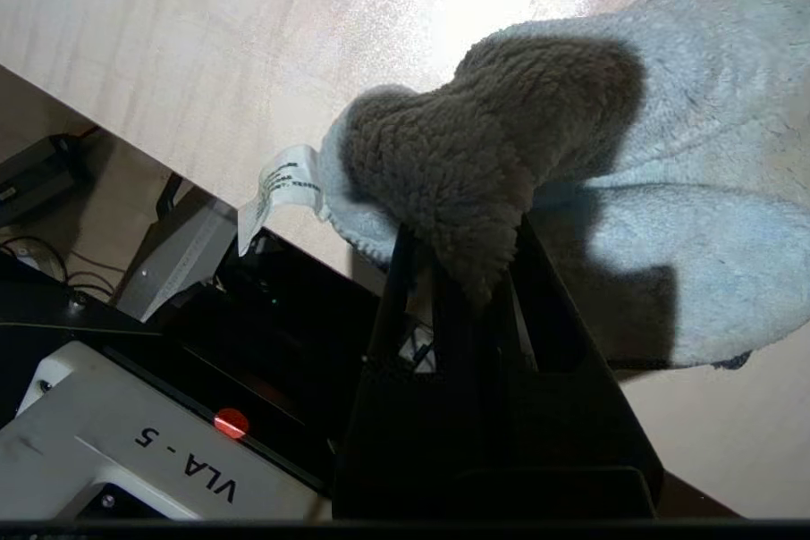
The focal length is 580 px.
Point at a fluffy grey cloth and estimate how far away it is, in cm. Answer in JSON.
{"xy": [721, 131], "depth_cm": 18.0}
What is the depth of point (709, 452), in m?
0.257
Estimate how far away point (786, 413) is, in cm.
25.0
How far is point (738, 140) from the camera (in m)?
0.181
